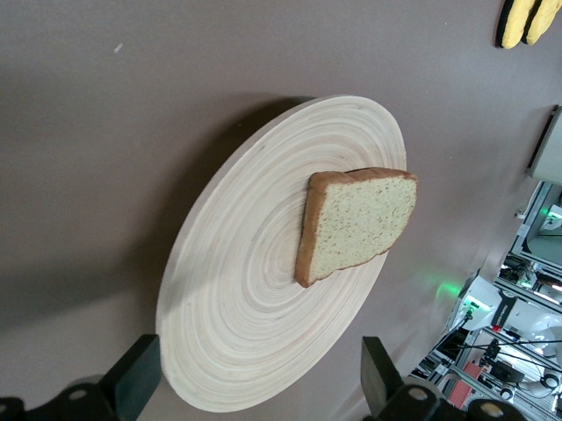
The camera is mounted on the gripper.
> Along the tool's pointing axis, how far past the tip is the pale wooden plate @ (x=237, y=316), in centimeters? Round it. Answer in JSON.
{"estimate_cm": 12}
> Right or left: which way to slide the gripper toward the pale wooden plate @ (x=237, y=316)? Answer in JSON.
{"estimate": "left"}
